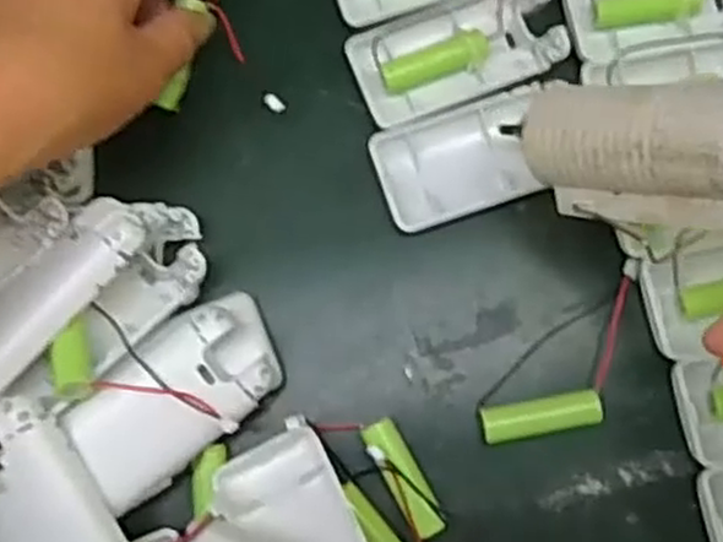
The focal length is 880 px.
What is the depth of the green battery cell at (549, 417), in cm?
37.1
